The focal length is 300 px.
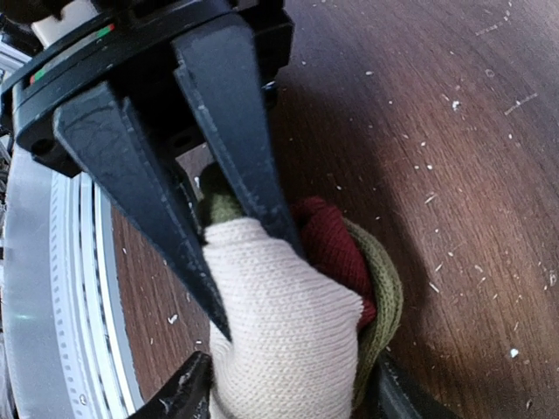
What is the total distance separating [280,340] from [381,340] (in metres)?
0.04

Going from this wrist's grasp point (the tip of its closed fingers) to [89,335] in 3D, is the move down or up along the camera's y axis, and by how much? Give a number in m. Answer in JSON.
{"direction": "down", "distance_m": 0.048}

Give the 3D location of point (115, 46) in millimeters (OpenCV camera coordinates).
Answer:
(-43, -41, 60)

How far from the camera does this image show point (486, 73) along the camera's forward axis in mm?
90

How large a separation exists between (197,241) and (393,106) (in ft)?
0.29

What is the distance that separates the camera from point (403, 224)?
99mm

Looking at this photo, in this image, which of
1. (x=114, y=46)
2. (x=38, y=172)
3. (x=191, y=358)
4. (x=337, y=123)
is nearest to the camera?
(x=114, y=46)

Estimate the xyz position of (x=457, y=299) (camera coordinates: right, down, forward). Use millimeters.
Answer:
(58, 31, 84)

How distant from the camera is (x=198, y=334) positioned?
133 mm

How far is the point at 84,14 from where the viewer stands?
0.06m

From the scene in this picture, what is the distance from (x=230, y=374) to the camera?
66mm

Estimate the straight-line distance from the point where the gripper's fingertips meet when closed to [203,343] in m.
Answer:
0.06

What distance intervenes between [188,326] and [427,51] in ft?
0.56

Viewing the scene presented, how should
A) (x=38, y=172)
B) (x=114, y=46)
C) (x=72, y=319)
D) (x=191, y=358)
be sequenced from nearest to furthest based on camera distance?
(x=114, y=46)
(x=191, y=358)
(x=72, y=319)
(x=38, y=172)

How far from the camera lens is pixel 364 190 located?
0.11 metres

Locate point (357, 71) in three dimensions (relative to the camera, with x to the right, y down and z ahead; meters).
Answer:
(0.033, -0.060, 0.119)

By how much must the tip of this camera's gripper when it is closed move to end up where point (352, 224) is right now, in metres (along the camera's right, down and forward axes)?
(0.021, -0.049, 0.002)

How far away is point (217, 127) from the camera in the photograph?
66mm

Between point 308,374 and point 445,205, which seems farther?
point 445,205

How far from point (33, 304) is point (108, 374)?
0.21 metres

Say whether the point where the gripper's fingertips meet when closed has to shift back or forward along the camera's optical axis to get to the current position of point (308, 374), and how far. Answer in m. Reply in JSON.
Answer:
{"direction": "back", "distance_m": 0.031}

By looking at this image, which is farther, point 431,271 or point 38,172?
point 38,172

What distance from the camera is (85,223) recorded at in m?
0.21

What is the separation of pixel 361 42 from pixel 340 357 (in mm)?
129

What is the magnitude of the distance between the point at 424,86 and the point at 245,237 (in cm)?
9.3

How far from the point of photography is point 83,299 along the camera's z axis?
197 mm

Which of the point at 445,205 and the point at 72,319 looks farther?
the point at 72,319
